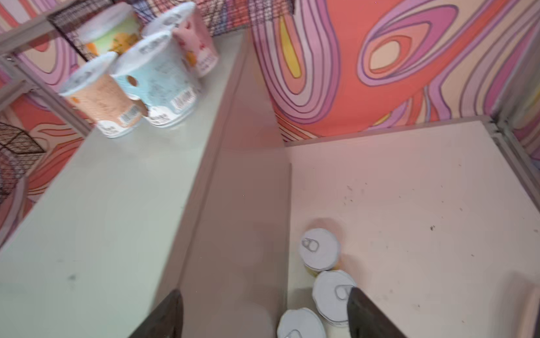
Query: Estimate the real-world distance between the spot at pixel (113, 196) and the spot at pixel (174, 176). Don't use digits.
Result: sixty-seven millimetres
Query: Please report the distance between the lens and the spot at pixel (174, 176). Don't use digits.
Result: one hundred ninety millimetres
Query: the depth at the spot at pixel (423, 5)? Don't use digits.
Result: four hundred twenty-nine millimetres
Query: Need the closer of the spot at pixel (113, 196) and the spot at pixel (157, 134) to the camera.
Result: the spot at pixel (113, 196)
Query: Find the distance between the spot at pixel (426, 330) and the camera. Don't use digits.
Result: three hundred forty-eight millimetres
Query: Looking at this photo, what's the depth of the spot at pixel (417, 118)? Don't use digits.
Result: five hundred ninety-seven millimetres
